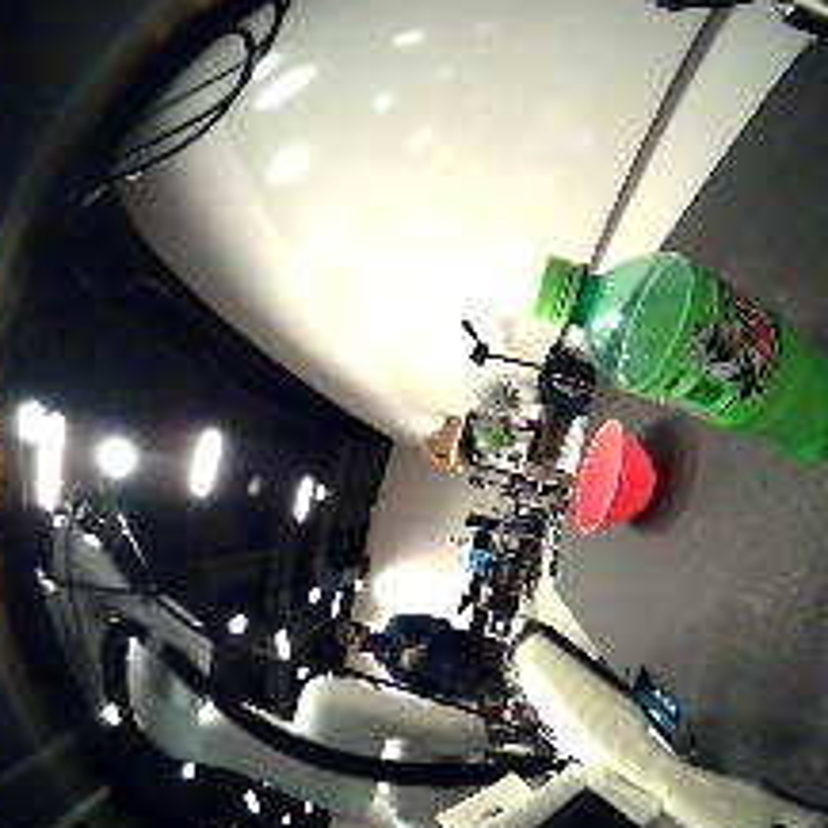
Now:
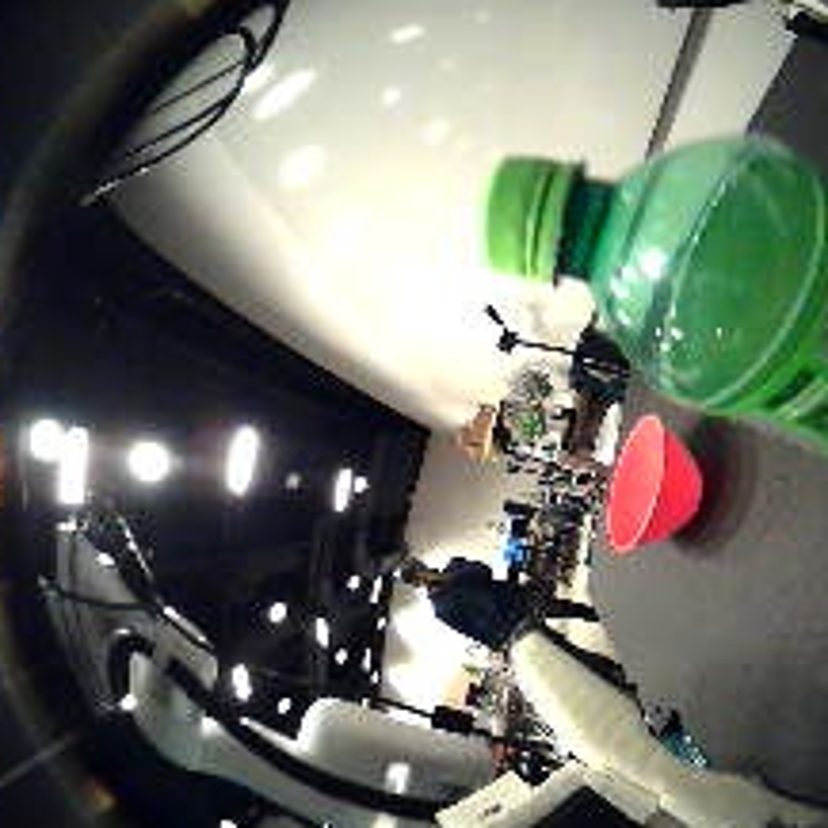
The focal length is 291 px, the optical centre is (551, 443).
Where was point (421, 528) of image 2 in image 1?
[382, 540]
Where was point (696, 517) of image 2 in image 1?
[649, 504]
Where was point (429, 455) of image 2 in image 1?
[391, 467]
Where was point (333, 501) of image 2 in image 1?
[295, 509]
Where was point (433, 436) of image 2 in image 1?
[396, 447]
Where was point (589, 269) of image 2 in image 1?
[584, 321]
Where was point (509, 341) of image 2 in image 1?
[482, 353]
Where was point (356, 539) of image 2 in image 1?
[317, 550]
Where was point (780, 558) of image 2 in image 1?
[717, 526]
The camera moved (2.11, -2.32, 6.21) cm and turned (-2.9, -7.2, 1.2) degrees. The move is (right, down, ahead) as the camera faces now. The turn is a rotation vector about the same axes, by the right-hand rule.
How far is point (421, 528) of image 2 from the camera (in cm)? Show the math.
In image 1: (382, 540)
Lens distortion: too large to triangulate
Estimated depth ≈ 578.9 cm
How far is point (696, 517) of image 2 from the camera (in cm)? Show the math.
In image 1: (649, 504)
Lens distortion: too large to triangulate
Estimated depth ≈ 33.1 cm
